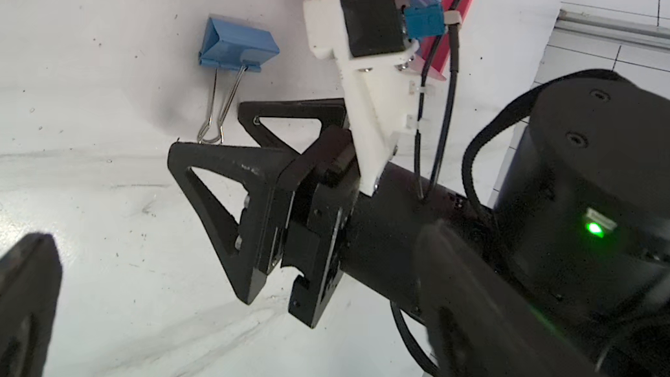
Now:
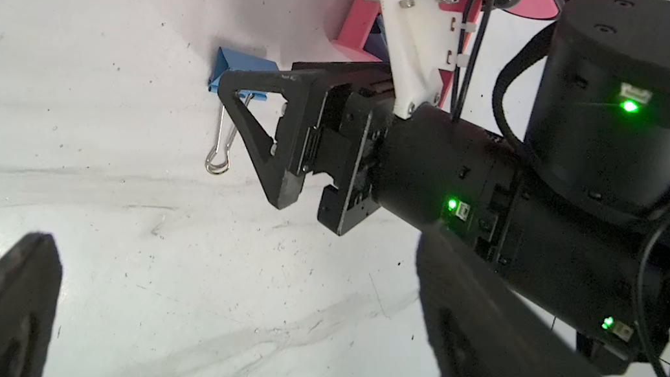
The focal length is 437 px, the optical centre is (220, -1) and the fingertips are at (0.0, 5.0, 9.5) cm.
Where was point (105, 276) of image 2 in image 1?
[95, 257]
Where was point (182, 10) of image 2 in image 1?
out of view
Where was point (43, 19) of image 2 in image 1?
out of view
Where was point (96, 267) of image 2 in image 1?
[84, 249]
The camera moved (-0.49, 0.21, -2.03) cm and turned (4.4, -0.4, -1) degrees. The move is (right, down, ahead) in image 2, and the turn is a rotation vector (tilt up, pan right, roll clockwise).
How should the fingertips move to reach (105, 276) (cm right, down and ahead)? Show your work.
Same point in image 1: (95, 257)
Lens distortion: small
With the camera's turn undone = (95, 257) rotated by (-4.4, 0.4, 1) degrees = (87, 302)
Disparity in y = 302 - 276 = 26 px
Pixels from centre = 302 - (-1) = 303 px
Depth = (focal length * move down - pixels from centre * move ahead) / disparity = (437 * 0.21 - 303 * (-2.03)) / 26 = (91.77 - (-615.09)) / 26 = 706.86 / 26 = 27.2 cm
Right of the camera ≈ -7.2 cm
Down from the camera ≈ 16.2 cm
Offset = (right, down, depth) - fingertips = (-7.2, 16.2, 27.2) - (0.0, 5.0, 9.5) = (-7.2, 11.2, 17.7) cm
Between the fingers? no
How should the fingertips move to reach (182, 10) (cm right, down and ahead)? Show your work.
Same point in image 1: out of view, so can't triangulate
Estimated depth ≈ 28.1 cm
Right of the camera = (x - centre x) * depth / focal length = (182 - 220) * 28.1 / 437 = -2.4 cm
Down from the camera = (y - centre y) * depth / focal length = (10 - (-1)) * 28.1 / 437 = 0.7 cm
Offset = (right, down, depth) - fingertips = (-2.4, 0.7, 28.1) - (0.0, 5.0, 9.5) = (-2.4, -4.3, 18.6) cm
Between the fingers? no
